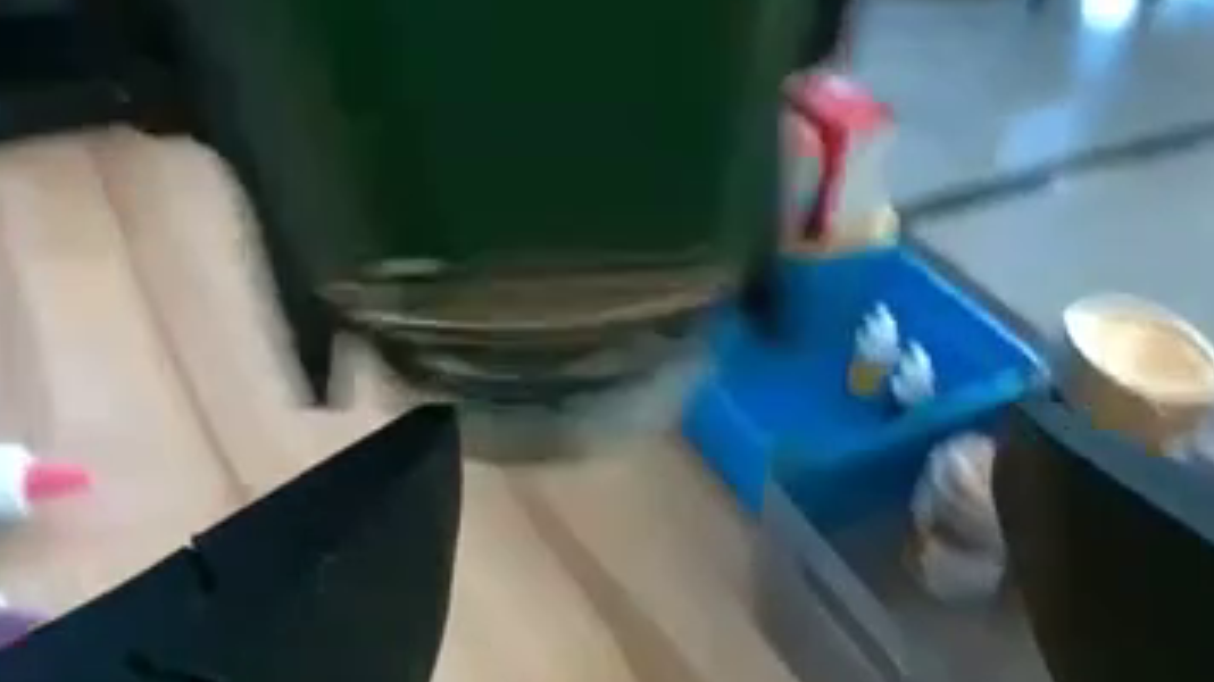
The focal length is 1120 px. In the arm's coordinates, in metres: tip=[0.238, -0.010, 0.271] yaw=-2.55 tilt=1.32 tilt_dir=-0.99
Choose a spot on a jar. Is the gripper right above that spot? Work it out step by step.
Jar: pixel (523, 8)
Going straight down, the gripper lands at: (760, 463)
Offset right in the image ~ -0.022 m
Offset up in the image ~ 0.001 m
Image right, in the arm's axes = (cos(yaw), sin(yaw)) = (cos(-2.55), sin(-2.55)) = (-0.830, -0.558)
Image up, in the arm's axes = (-sin(yaw), cos(yaw)) = (0.558, -0.830)
Move = offset right * image right + offset up * image up = -0.022 * (-0.830, -0.558) + 0.001 * (0.558, -0.830) = (0.019, 0.011) m
New position = tip + move = (0.238, -0.010) + (0.019, 0.011) = (0.257, 0.001) m
Distance to move = sqrt(0.019**2 + 0.011**2) = 0.022 m
Lined up (within 0.02 m)? 0.022 >= 0.02, so no
